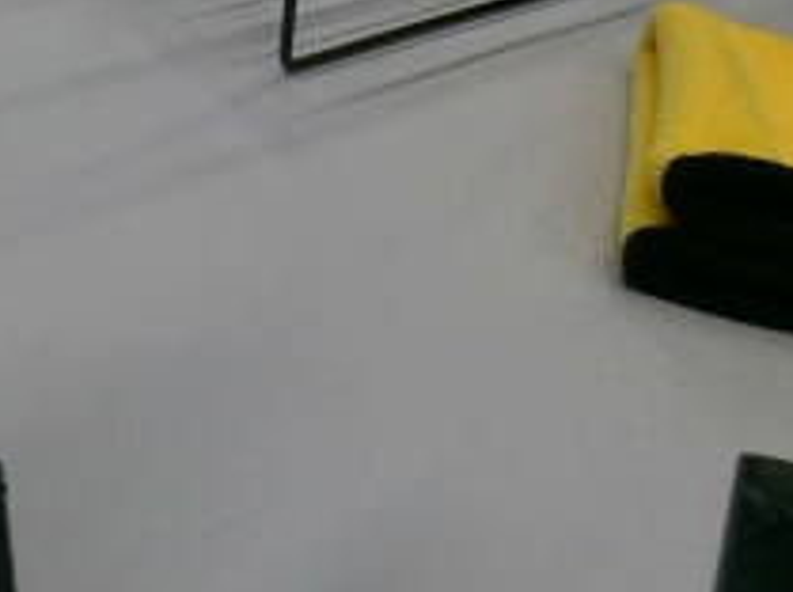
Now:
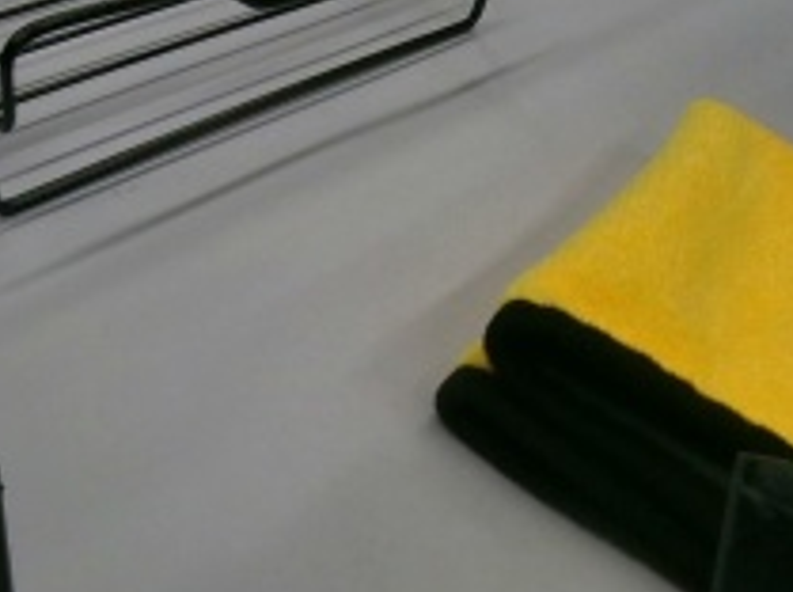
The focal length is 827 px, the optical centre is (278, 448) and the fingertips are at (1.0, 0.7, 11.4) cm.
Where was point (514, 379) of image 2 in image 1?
[698, 222]
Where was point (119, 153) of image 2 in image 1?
[377, 35]
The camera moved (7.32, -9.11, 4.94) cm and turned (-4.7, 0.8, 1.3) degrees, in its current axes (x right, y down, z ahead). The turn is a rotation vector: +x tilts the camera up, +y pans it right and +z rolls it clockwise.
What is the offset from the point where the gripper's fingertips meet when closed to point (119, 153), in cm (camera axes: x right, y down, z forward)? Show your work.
Same point in image 1: (377, 35)
Lens distortion: small
Corrected for the turn = (377, 35) rotated by (4.7, -0.8, -1.3) degrees = (359, -55)
Shift in x = 359 - 119 = 240 px
Pixels from centre = 359 - 278 = 81 px
Depth = (focal length · move right - pixels from centre · move ahead) / shift = (827 · 7.32 - 81 · 4.94) / 240 = (6053.64 - 400.14) / 240 = 5653.5 / 240 = 23.6 cm
Right of the camera = (x - centre x) · depth / focal length = (119 - 278) · 23.6 / 827 = -4.5 cm
Down from the camera = (y - centre y) · depth / focal length = (153 - 448) · 23.6 / 827 = -8.4 cm
From the fingertips = (right, down, depth) - fingertips = (-4.5, -8.4, 23.6) - (1.0, 0.7, 11.4) = (-5.5, -9.1, 12.2) cm
If I closed now, would that point be between the fingertips? no
